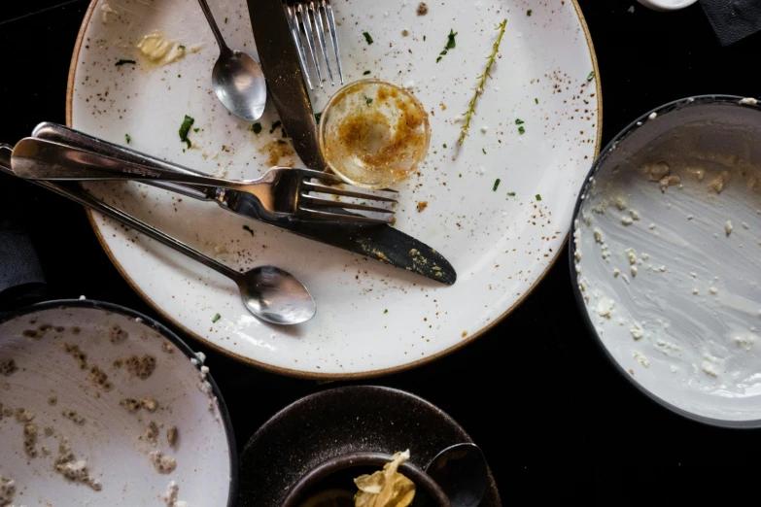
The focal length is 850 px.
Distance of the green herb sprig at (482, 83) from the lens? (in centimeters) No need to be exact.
Close to 46 centimeters.

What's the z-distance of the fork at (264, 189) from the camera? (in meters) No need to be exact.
Around 0.43 meters.

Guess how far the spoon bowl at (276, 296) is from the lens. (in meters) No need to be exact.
It's about 0.45 meters away.

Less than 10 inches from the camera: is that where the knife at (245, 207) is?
Nope.

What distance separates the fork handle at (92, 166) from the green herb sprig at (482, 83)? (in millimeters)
Best guess: 205 millimeters.

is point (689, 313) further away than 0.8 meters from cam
Nope.

